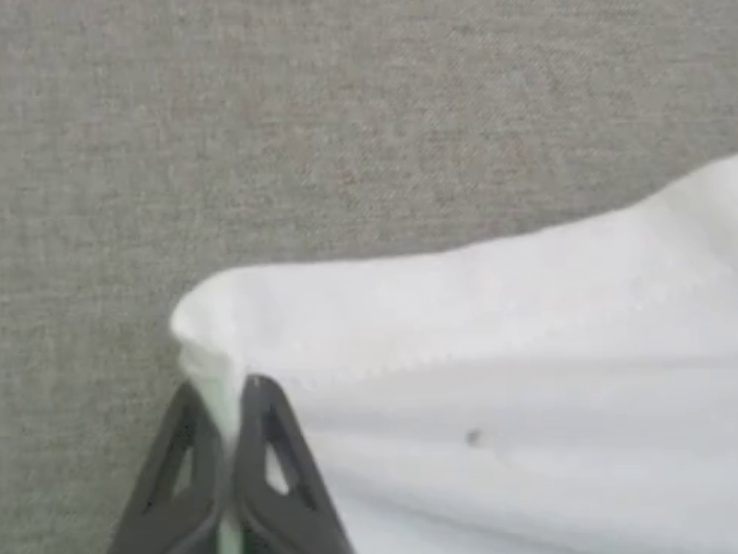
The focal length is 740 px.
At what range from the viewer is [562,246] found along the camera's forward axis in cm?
15.7

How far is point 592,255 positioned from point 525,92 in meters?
0.039

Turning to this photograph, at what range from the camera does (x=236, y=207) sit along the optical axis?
14.0 cm

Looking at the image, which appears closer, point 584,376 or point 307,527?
point 307,527

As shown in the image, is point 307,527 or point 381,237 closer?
point 307,527

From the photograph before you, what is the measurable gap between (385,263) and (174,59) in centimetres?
6.0

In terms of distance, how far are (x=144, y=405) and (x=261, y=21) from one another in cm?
8.7

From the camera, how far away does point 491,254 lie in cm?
15.1

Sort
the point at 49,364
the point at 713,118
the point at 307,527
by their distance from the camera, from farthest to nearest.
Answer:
the point at 713,118 > the point at 49,364 > the point at 307,527

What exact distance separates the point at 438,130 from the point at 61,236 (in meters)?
0.079

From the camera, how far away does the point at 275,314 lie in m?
0.131

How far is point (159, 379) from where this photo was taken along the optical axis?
0.121m

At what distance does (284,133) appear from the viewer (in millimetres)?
150

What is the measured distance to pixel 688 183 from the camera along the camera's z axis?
0.172 m

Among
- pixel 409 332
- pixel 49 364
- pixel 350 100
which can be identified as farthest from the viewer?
pixel 350 100

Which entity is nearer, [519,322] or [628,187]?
[519,322]

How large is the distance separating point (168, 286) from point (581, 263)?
0.262ft

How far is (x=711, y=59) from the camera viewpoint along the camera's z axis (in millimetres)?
192

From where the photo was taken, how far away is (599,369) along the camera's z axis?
0.474 feet

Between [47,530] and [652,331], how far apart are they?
11.5cm

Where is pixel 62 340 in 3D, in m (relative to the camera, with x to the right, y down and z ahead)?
(-0.052, 0.010, 0.119)

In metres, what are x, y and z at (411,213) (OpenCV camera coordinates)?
(0.007, -0.012, 0.150)

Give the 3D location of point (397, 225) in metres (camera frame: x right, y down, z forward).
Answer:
(0.005, -0.010, 0.148)
